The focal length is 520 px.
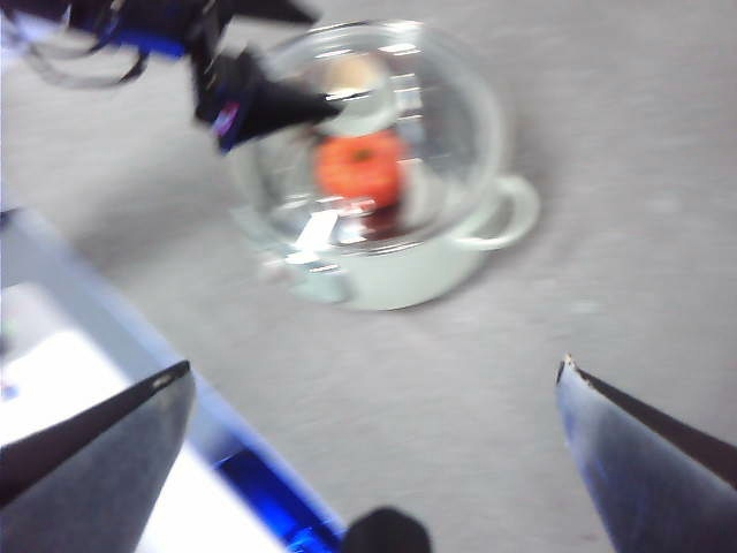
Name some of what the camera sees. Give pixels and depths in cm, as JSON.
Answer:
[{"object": "pumpkin", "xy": [359, 169], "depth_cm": 45.7}]

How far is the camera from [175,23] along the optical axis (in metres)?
0.36

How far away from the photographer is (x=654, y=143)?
56.1 centimetres

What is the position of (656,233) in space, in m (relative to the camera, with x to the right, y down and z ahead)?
(0.277, -0.041, 0.518)

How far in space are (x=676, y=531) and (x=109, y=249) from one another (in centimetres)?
59.3

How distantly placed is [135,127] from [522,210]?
1.592 ft

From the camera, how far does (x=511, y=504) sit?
1.410 ft

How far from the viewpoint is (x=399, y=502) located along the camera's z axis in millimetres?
438

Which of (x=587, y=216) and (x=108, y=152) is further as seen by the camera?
(x=108, y=152)

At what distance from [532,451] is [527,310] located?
0.13 m

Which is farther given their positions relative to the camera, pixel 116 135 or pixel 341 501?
pixel 116 135

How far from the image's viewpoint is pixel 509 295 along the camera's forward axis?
505 millimetres

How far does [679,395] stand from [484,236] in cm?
22.5

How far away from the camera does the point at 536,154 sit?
56.8 centimetres

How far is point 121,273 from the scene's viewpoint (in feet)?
1.82

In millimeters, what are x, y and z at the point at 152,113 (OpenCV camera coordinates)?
(-278, -200, 644)

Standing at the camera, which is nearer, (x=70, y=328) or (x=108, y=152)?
(x=70, y=328)

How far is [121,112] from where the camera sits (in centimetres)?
64.9
